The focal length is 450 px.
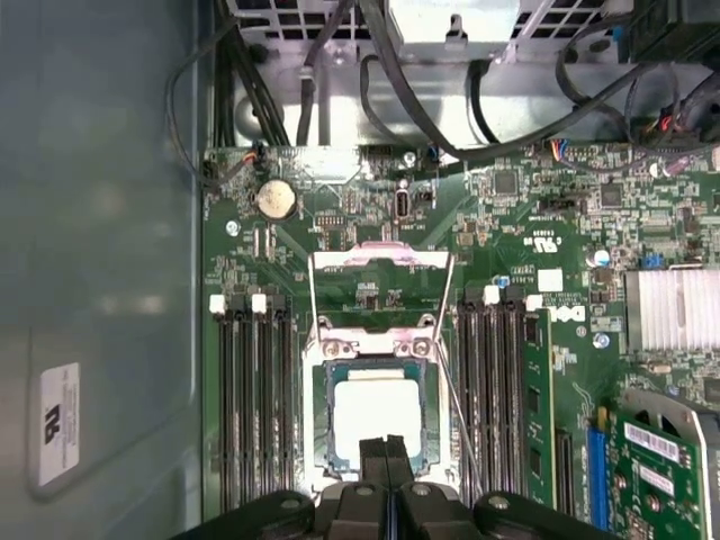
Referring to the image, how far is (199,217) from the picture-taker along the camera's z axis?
23.7 centimetres

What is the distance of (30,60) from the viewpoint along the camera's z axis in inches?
4.60

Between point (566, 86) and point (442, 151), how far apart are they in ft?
0.233

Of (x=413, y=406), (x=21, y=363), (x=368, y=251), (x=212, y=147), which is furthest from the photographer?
(x=212, y=147)

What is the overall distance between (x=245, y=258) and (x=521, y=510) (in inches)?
7.02

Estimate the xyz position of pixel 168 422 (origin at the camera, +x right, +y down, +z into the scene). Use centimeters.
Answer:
(-8.3, 6.5, 19.5)

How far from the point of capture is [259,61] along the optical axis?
0.851ft

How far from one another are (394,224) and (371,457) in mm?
131

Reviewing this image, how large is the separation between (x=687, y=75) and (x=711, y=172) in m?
0.055

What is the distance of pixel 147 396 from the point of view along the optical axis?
0.578ft

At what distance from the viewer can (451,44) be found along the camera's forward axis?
0.531ft

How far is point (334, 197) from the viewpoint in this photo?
0.239m

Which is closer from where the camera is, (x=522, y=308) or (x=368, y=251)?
(x=368, y=251)

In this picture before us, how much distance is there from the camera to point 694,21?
0.168m

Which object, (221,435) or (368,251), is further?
(221,435)

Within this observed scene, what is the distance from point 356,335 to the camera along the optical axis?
8.83 inches

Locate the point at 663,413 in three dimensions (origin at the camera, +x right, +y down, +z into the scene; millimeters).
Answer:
(128, 58, 185)
